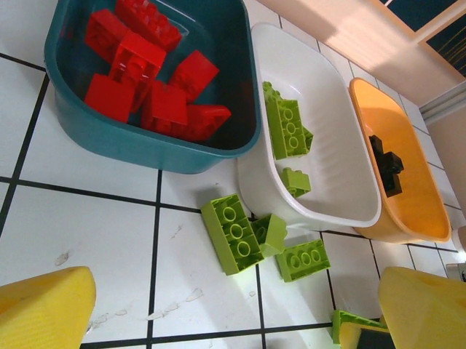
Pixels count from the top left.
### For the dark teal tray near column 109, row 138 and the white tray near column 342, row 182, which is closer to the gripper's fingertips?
the dark teal tray

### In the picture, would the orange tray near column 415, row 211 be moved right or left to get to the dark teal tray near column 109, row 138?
left

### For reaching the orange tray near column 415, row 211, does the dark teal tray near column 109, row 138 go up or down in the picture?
down

